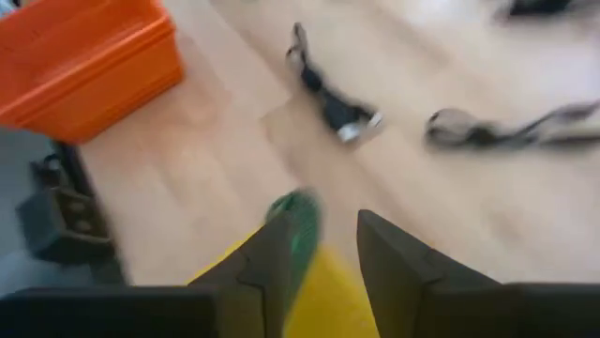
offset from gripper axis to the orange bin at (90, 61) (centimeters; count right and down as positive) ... (-16.8, -5.3)
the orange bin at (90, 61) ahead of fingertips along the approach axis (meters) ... 0.148
